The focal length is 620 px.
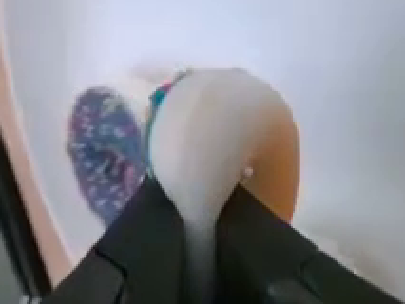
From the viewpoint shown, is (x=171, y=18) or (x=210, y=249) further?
(x=171, y=18)

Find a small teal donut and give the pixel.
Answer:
(158, 97)

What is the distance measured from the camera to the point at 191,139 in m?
0.092

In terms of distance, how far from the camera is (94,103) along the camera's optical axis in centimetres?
16.9

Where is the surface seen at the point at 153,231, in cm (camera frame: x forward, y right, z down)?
(8.0, -0.7, 1.0)

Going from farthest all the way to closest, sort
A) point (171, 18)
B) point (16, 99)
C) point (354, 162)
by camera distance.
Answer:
point (16, 99) > point (171, 18) > point (354, 162)

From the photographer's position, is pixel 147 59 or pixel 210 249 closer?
pixel 210 249

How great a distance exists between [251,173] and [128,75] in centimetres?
7.7

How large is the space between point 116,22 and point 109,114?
2.6 centimetres

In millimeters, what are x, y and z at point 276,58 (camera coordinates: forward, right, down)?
(132, 15, -20)

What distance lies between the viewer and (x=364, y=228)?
0.128 meters

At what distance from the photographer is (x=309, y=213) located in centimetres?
13.7

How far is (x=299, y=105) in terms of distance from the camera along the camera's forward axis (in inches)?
5.17

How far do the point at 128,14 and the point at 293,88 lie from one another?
56mm

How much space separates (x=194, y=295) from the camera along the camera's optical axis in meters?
0.090

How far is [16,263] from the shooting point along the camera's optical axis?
29.2 cm

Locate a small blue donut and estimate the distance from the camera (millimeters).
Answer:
(98, 145), 172 millimeters

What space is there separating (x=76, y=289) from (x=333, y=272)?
1.11 inches

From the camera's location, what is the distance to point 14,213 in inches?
11.11
